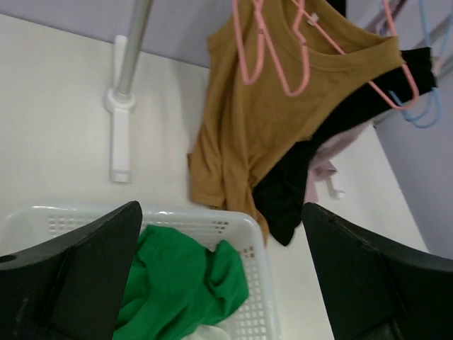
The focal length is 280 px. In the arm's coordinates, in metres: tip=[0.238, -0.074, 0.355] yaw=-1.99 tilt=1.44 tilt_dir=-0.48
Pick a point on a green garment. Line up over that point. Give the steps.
Green garment: pixel (182, 286)
Spot straight below the gripper: (141, 288)
Error right in the image: about 0.053 m
Error up in the image: about 0.005 m
Image right, in the arm's axes = (cos(yaw), sin(yaw)) = (cos(-1.99), sin(-1.99)) = (-0.407, -0.913)
Image up, in the arm's axes = (-sin(yaw), cos(yaw)) = (0.913, -0.407)
Move = error right * image right + error up * image up = 0.053 * (-0.407, -0.913) + 0.005 * (0.913, -0.407) = (-0.017, -0.050) m
Target = tip + move = (0.238, -0.074) + (-0.017, -0.050) = (0.221, -0.124) m
Distance to move = sqrt((-0.017)^2 + (-0.050)^2) = 0.053 m
Lined up already (within 0.02 m)? 0.053 >= 0.02, so no
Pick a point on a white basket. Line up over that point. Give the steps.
White basket: pixel (32, 224)
Spot straight below the gripper: (141, 288)
Error right in the image: about -0.146 m
Error up in the image: about 0.062 m
Image right, in the arm's axes = (cos(yaw), sin(yaw)) = (cos(-1.99), sin(-1.99)) = (-0.407, -0.913)
Image up, in the arm's axes = (-sin(yaw), cos(yaw)) = (0.913, -0.407)
Move = error right * image right + error up * image up = -0.146 * (-0.407, -0.913) + 0.062 * (0.913, -0.407) = (0.116, 0.108) m
Target = tip + move = (0.238, -0.074) + (0.116, 0.108) = (0.354, 0.034) m
Distance to move = sqrt(0.116^2 + 0.108^2) = 0.158 m
Lined up already (within 0.02 m)? 0.158 >= 0.02, so no
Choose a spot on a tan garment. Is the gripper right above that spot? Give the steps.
Tan garment: pixel (253, 123)
Spot straight below the gripper: (141, 288)
Error right in the image: about 0.144 m
Error up in the image: about 0.285 m
Image right, in the arm's axes = (cos(yaw), sin(yaw)) = (cos(-1.99), sin(-1.99)) = (-0.407, -0.913)
Image up, in the arm's axes = (-sin(yaw), cos(yaw)) = (0.913, -0.407)
Move = error right * image right + error up * image up = 0.144 * (-0.407, -0.913) + 0.285 * (0.913, -0.407) = (0.202, -0.247) m
Target = tip + move = (0.238, -0.074) + (0.202, -0.247) = (0.440, -0.321) m
Distance to move = sqrt(0.202^2 + (-0.247)^2) = 0.319 m
Lined up (within 0.02 m)? 0.319 >= 0.02, so no
